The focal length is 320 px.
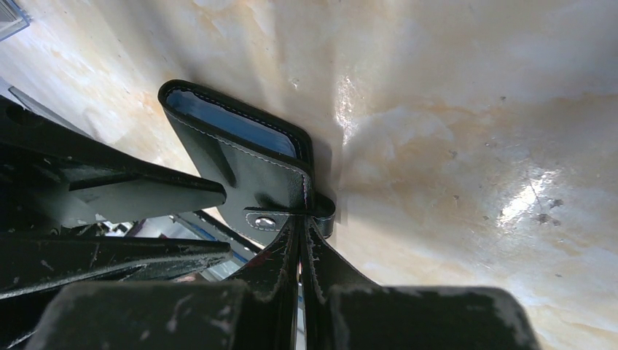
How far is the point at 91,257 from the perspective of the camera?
0.100 m

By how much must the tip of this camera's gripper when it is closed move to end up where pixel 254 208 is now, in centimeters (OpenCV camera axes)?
(-2.4, -0.4, 1.1)

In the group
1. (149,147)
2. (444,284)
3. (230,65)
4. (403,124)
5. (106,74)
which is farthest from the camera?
(149,147)

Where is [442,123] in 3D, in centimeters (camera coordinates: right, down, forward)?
(3.3, -1.3, 7.9)

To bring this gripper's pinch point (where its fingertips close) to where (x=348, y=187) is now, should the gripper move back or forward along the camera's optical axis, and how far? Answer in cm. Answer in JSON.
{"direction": "back", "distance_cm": 2.0}

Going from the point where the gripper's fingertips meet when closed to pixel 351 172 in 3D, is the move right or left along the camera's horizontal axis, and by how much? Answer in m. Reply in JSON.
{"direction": "right", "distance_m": 0.020}

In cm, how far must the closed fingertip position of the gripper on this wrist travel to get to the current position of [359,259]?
5.4

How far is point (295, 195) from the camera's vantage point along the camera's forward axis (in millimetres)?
134

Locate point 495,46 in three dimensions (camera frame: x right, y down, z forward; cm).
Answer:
(3.5, -2.5, 5.9)

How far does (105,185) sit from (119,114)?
16.6cm

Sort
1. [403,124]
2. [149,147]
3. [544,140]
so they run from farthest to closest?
[149,147] → [403,124] → [544,140]

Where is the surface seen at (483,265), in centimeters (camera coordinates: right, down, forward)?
(6.4, 3.2, 11.4)

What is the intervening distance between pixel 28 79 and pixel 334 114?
1.597ft

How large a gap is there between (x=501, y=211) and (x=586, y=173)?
2.5 centimetres

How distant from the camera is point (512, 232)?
93 mm

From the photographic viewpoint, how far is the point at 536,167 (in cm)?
7.2

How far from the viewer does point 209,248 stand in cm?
13.1

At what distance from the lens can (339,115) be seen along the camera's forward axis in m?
0.099

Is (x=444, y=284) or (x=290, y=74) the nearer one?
(x=290, y=74)

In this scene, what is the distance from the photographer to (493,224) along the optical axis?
3.75 inches

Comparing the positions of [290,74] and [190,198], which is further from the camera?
[190,198]

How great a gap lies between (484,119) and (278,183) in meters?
0.082

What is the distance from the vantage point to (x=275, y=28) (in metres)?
0.088

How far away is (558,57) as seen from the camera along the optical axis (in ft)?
0.178

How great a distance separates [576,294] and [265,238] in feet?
0.459

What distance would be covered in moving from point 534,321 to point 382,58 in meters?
0.119
